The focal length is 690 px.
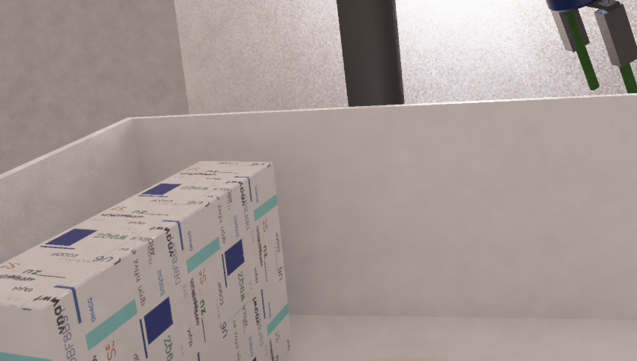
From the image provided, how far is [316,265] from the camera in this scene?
1.790 feet

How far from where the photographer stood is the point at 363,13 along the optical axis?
640 millimetres

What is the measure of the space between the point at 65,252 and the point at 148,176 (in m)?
0.22

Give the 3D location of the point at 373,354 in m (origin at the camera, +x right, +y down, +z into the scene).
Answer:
(0.039, 0.124, 0.493)

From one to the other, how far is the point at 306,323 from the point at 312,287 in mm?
28

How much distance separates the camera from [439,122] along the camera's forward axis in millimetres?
495

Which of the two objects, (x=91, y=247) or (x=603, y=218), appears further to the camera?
(x=603, y=218)

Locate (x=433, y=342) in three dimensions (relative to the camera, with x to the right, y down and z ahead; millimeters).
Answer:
(84, 117, 502)

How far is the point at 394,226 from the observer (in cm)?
52.4

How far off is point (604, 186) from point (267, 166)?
9.31 inches

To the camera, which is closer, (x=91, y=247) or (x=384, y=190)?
(x=91, y=247)

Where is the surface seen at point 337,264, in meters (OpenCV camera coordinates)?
(0.015, 0.066, 0.542)

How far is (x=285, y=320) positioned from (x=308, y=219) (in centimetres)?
8.1

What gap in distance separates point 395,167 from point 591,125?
0.14 meters

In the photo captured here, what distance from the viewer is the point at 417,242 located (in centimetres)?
52.4

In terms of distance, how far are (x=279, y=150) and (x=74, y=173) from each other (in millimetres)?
148

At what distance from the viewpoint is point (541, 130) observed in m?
0.48

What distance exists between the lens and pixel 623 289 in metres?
0.50

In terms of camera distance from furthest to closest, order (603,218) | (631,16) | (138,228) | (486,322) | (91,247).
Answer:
(631,16) → (486,322) → (603,218) → (138,228) → (91,247)

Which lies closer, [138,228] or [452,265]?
[138,228]

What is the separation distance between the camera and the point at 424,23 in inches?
38.96

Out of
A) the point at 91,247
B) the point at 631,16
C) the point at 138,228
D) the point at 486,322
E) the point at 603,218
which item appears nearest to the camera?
the point at 91,247

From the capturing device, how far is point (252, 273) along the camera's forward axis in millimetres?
448
